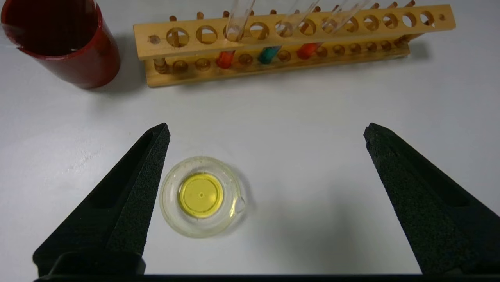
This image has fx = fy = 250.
Please state where the cup is relative to the camera as three numbers (x, y, z) in inches, using axes x forward, y right, z down. 11.1, -8.2, -4.2
